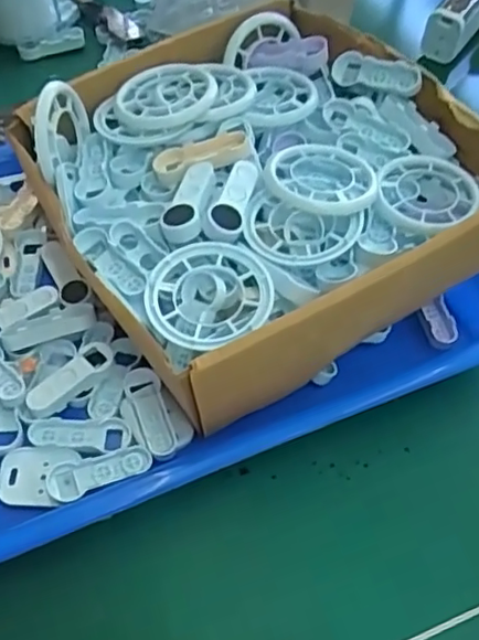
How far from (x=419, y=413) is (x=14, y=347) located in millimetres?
216

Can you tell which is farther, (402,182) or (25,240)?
(25,240)

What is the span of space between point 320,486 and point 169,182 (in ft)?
0.572

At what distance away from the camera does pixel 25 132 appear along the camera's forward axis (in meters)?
0.365

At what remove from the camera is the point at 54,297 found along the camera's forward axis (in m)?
0.367

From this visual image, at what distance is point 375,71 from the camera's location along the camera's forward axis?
0.379 metres

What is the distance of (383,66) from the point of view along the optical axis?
0.374 metres

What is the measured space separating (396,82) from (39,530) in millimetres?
295

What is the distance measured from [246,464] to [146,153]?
0.566ft

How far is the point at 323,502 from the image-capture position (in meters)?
0.327

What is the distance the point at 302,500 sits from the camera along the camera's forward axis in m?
0.327

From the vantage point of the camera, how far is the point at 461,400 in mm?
347

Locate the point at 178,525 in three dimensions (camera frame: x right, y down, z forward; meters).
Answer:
(-0.030, 0.101, 0.314)

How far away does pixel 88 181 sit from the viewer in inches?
13.85

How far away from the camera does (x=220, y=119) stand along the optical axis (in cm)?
35.9

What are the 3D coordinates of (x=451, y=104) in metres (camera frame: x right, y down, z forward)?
(0.113, -0.115, 0.362)

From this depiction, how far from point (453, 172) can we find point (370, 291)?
106mm

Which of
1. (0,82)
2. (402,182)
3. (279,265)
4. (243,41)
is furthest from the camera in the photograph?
(0,82)

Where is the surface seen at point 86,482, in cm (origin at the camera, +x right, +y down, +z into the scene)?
(-7.4, 7.9, 31.2)

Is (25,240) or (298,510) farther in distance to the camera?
(25,240)

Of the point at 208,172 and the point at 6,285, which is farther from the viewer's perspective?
the point at 6,285

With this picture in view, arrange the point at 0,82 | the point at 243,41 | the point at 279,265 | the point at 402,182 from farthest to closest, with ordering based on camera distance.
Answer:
the point at 0,82
the point at 243,41
the point at 402,182
the point at 279,265

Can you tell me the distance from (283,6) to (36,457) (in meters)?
0.292
